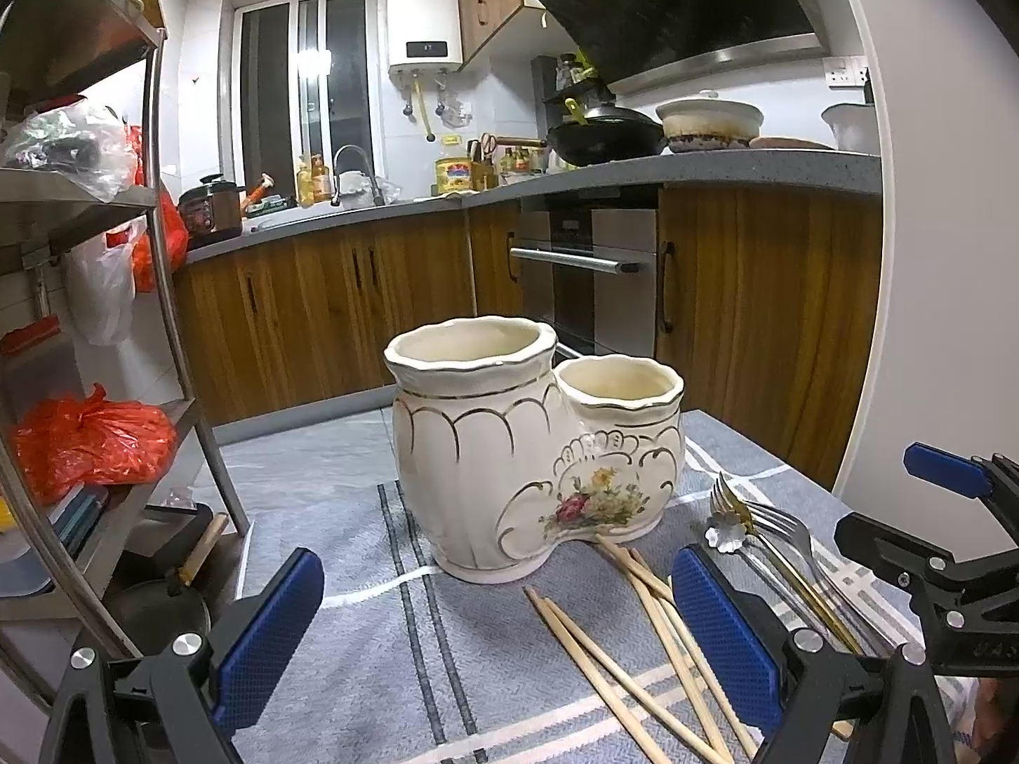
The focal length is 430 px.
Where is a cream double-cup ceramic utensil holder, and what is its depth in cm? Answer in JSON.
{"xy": [535, 451], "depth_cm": 19.8}
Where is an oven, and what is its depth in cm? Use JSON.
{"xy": [591, 283], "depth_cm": 85.0}
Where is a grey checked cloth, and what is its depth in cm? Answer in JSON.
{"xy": [374, 711], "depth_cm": 16.5}
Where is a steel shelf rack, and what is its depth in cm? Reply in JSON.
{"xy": [169, 271], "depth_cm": 60.9}
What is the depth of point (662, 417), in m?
0.219
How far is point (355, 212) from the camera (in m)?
1.336
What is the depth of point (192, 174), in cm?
130.7
